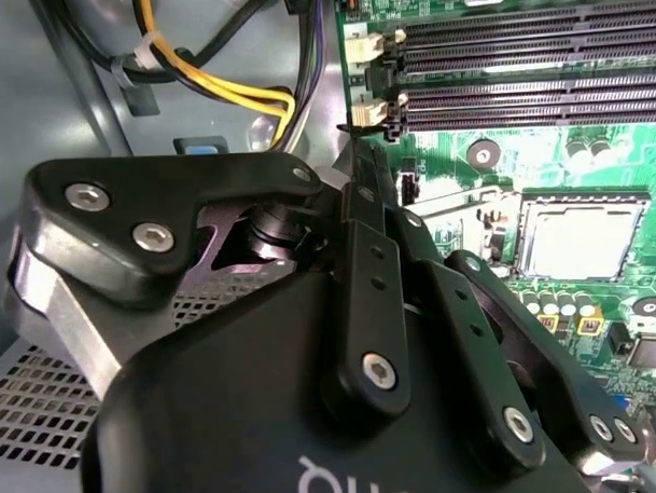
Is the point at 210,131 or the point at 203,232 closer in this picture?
the point at 203,232

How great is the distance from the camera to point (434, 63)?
137mm

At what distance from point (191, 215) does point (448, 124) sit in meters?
0.101

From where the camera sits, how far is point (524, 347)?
0.360ft

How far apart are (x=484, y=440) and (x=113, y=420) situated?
0.055 m

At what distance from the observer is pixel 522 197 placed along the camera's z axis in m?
0.165

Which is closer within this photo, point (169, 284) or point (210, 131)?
point (169, 284)

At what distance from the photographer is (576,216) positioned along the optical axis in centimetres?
16.0

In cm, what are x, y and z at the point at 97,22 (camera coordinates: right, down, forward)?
(-9.0, -8.8, 16.6)

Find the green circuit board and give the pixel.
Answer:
(493, 162)

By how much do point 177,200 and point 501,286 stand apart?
0.308 ft

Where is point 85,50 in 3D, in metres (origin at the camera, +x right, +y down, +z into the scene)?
(-0.097, -0.079, 0.170)

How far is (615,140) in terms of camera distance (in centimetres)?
14.6

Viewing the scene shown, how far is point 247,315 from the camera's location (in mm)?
74

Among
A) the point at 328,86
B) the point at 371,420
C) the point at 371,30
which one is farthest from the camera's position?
the point at 328,86

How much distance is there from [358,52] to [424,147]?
0.049m

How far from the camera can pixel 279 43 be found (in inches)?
6.29

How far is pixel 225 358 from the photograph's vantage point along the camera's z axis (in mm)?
64
